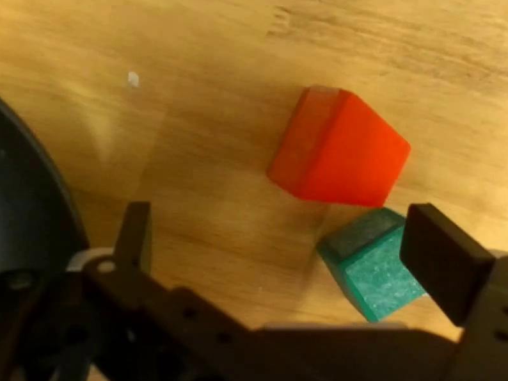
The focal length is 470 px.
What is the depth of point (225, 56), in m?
0.19
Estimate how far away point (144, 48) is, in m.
0.18
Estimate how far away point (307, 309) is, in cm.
21.4
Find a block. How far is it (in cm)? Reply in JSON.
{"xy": [342, 154], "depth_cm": 15.8}
